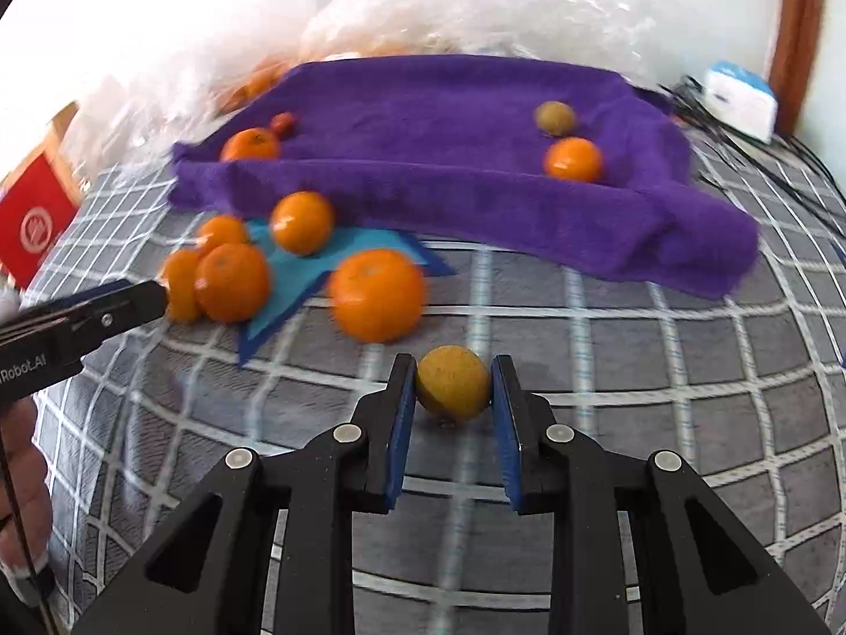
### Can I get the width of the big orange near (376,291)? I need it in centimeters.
approx. 3.8 centimeters

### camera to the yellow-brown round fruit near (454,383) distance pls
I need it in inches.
approx. 4.1 inches

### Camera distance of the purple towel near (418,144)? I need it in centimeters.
approx. 24.4 centimeters

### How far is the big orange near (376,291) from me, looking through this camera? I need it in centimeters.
approx. 13.4 centimeters

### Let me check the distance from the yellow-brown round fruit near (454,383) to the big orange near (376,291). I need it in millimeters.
approx. 49 millimeters

